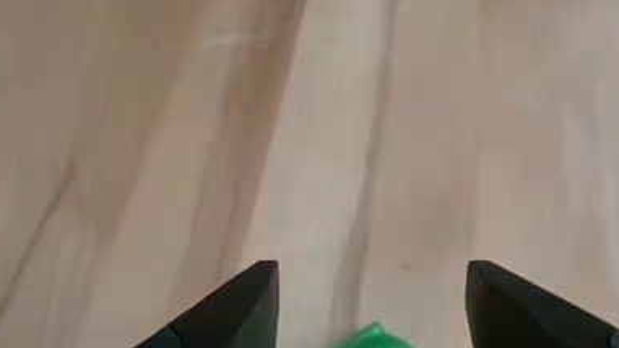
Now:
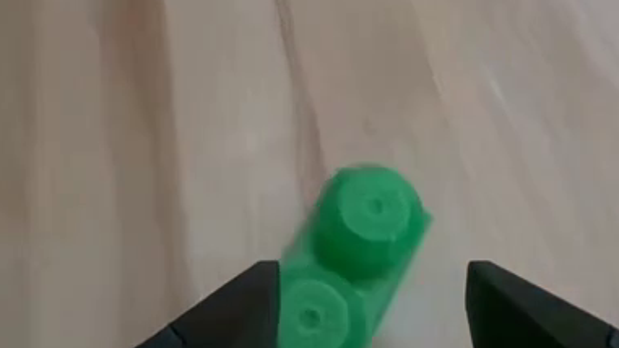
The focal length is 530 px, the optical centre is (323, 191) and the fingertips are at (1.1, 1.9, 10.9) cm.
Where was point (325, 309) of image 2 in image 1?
out of view
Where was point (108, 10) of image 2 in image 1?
[237, 83]
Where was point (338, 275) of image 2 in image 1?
out of view
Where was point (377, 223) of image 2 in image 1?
out of view
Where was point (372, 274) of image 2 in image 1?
out of view
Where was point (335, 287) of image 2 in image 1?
out of view
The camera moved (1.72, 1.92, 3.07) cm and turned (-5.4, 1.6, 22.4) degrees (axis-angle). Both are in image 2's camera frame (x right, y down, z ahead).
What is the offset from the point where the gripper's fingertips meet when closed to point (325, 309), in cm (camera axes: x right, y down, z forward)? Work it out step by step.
In image 1: out of view, so can't triangulate
Depth ≈ 12.2 cm
Right of the camera = (x − centre x) × depth ÷ focal length = (325 − 323) × 12.2 ÷ 530 = 0.0 cm
Down from the camera = (y − centre y) × depth ÷ focal length = (309 − 191) × 12.2 ÷ 530 = 2.7 cm
From the fingertips = (right, down, depth) − fingertips = (0.0, 2.7, 12.2) − (1.1, 1.9, 10.9) = (-1.1, 0.8, 1.3) cm
Is that point where the fingertips would close? maybe
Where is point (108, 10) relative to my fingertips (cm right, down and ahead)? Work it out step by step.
In image 1: (237, 83)
Lens distortion: small
Corrected for the turn = (237, 83) rotated by (5.4, -1.6, -22.4) degrees = (175, 76)
Parallax in x = 175 − 108 = 67 px
Pixels from centre = 175 − 323 = -148 px
Depth = (focal length × move right − pixels from centre × move ahead) ÷ parallax = (530 × 1.72 − (-148) × 3.07) ÷ 67 = (911.6 − (-454.36)) ÷ 67 = 1365.96 ÷ 67 = 20.4 cm
Right of the camera = (x − centre x) × depth ÷ focal length = (108 − 323) × 20.4 ÷ 530 = -8.3 cm
Down from the camera = (y − centre y) × depth ÷ focal length = (10 − 191) × 20.4 ÷ 530 = -7.0 cm
From the fingertips = (right, down, depth) − fingertips = (-8.3, -7.0, 20.4) − (1.1, 1.9, 10.9) = (-9.4, -8.9, 9.5) cm
Is that point where the fingertips would close? no
